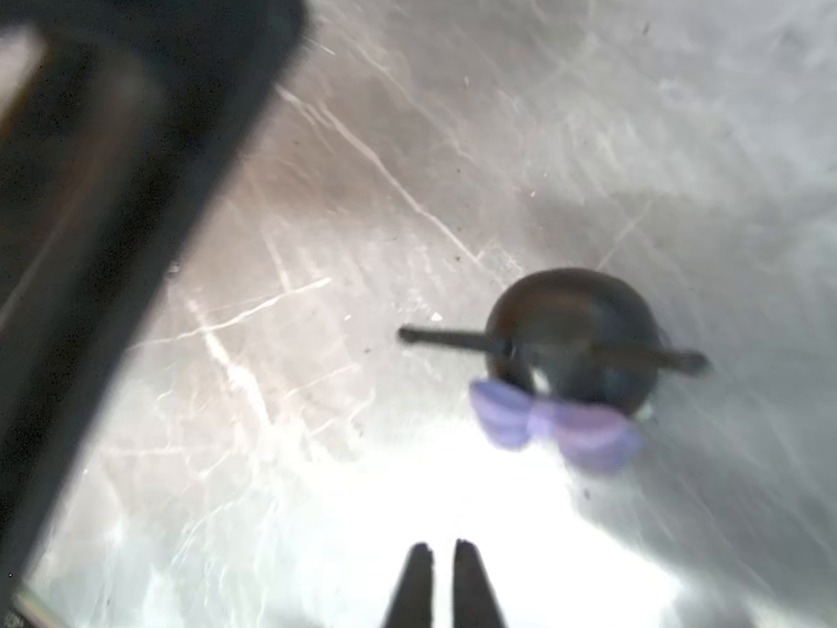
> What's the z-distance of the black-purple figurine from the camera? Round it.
Its depth is about 9 cm.
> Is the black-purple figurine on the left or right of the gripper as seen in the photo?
Right, that's it.
